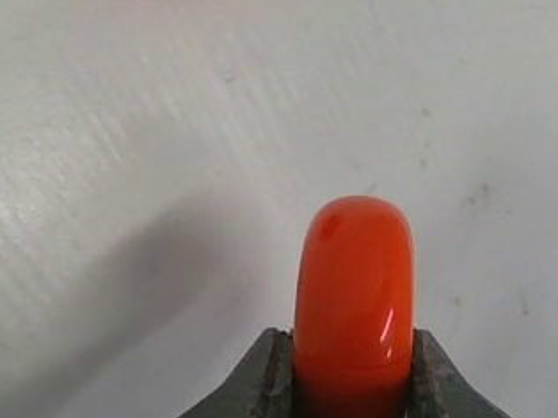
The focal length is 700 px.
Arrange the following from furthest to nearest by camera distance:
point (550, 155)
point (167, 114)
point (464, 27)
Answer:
point (550, 155), point (464, 27), point (167, 114)

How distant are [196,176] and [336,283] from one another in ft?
0.206

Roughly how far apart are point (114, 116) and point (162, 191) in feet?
0.062

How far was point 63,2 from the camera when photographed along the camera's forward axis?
150 mm

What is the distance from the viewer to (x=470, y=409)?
0.302 ft

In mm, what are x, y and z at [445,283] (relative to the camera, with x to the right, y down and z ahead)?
(55, 24, 224)

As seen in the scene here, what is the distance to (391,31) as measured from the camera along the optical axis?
0.706 ft

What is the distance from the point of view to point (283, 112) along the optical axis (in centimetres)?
18.5

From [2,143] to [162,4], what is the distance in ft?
0.163

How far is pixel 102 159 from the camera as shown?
0.152m

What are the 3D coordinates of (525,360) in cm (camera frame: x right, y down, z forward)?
(9.3, 5.7, 25.2)

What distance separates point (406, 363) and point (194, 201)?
0.072 m

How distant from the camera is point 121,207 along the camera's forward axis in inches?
6.06

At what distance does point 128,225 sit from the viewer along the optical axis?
15.5cm

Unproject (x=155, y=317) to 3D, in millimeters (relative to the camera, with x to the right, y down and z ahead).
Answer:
(-27, 24, 157)

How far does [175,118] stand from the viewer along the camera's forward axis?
0.538 ft

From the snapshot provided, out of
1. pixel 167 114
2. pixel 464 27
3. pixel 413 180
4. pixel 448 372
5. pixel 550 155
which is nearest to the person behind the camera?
pixel 448 372

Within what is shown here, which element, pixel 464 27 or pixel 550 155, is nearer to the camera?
pixel 464 27

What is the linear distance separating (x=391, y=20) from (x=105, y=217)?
0.370 ft

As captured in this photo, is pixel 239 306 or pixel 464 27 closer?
pixel 239 306

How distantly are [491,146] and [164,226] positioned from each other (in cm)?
13.5

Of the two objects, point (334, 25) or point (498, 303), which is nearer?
point (334, 25)

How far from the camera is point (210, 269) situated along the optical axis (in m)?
0.167
